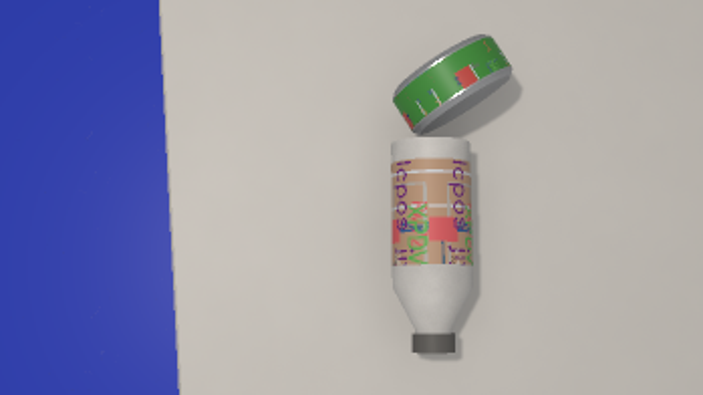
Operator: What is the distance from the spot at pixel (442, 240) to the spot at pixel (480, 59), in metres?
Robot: approximately 0.13 m
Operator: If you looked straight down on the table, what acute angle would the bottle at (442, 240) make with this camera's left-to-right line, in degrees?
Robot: approximately 90 deg
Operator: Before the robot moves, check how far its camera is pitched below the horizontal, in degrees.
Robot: approximately 83 deg
